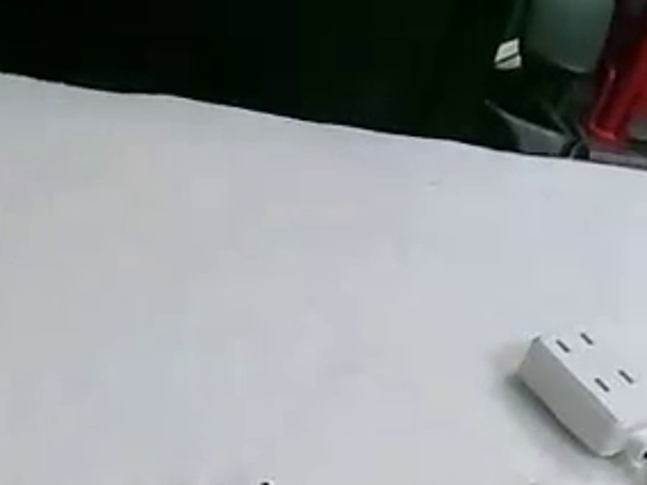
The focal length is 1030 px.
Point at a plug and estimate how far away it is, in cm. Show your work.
Location: (570, 372)
Opposite edges: (537, 336), (634, 433)
Size in pixels = √((634 − 537)² + (433 − 336)²) = 137 px
Physical size ≈ 4.9 cm
Depth = focal length × physical size ÷ size in pixels = 1030 × 4.9 ÷ 137 = 36.8 cm
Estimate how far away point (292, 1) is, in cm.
71.9
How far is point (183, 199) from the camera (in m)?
0.45
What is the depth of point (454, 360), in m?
0.40
